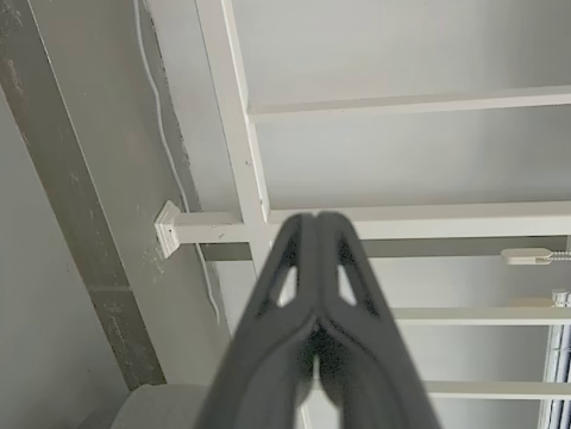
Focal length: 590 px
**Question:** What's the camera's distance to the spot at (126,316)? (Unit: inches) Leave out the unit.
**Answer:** 35.6

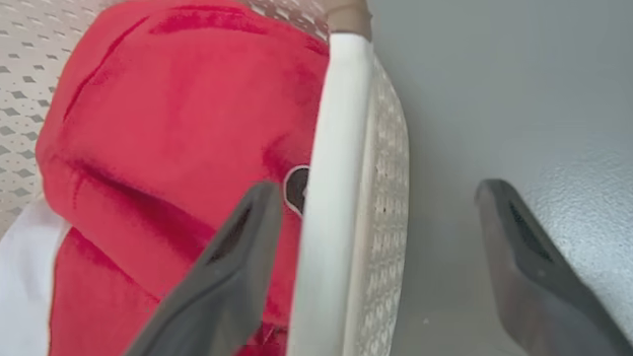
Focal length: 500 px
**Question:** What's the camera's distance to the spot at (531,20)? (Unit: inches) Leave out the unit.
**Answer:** 9.2

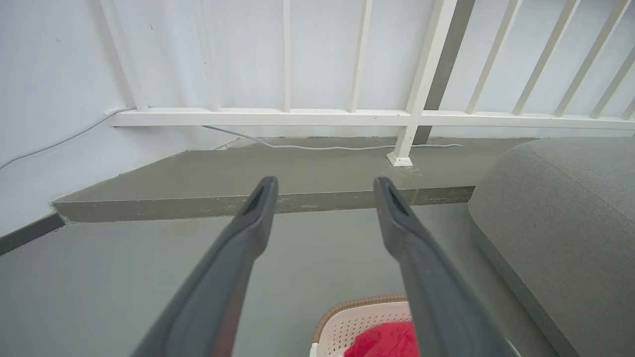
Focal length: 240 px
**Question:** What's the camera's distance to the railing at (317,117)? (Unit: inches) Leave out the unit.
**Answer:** 27.3

